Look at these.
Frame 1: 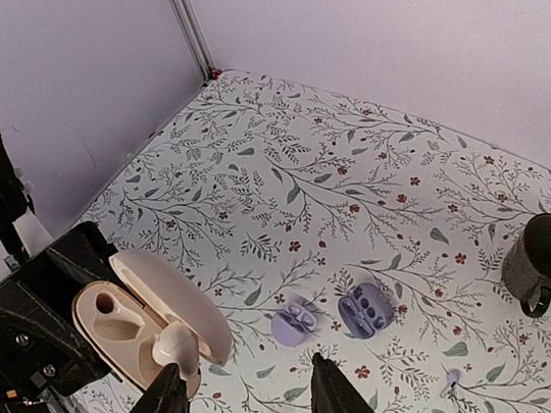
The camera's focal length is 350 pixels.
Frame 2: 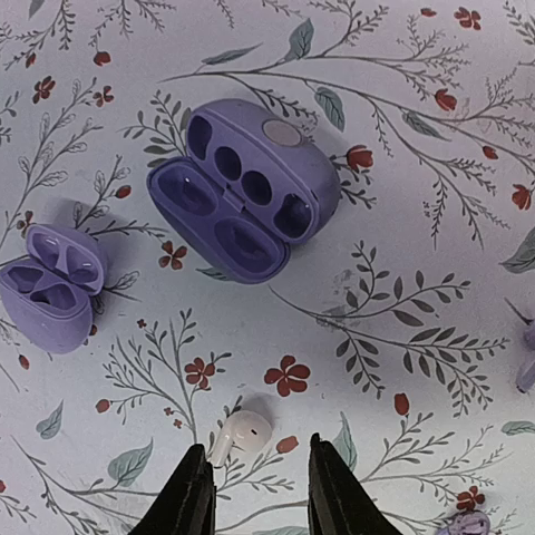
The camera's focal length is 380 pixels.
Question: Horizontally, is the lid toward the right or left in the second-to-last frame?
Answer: Left.

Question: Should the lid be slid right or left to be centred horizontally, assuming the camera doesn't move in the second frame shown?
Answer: Right.

